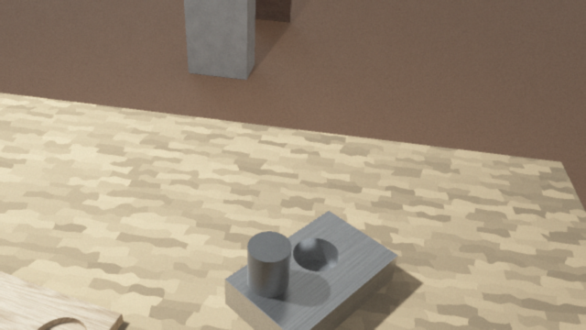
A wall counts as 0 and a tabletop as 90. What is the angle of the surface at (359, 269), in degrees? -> 90°
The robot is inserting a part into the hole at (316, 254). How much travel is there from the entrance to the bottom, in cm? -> 2.8 cm
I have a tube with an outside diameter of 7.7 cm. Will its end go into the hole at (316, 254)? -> no
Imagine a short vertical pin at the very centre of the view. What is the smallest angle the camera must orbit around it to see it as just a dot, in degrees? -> 55°
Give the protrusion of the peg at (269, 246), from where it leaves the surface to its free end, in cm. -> 4.0 cm
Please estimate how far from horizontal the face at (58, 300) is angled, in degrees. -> 0°
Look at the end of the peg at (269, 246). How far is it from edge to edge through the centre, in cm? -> 3.5 cm
